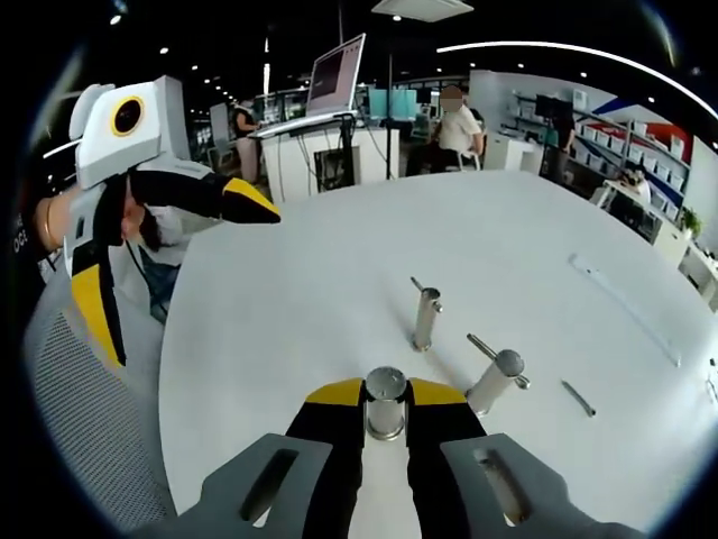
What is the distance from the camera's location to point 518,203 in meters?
0.474

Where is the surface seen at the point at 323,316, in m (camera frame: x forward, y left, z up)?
(0.229, 0.049, -0.041)

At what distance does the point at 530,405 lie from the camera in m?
0.141

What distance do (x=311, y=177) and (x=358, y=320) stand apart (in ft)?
6.108

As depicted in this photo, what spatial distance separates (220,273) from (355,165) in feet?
6.404

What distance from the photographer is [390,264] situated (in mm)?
291

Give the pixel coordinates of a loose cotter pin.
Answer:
(578,399)

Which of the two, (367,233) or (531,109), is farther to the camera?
(531,109)

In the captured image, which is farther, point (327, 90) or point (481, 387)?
point (327, 90)

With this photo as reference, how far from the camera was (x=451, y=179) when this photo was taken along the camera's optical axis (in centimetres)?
58.6

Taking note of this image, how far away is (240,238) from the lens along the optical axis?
0.358 m

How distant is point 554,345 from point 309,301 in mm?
263

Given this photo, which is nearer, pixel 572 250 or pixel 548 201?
pixel 572 250

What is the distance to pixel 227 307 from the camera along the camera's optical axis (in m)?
0.235

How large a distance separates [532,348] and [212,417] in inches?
11.57

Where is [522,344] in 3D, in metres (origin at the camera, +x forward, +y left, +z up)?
(0.191, -0.143, -0.067)

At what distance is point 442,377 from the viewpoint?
173mm

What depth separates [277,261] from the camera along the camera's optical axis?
303 mm
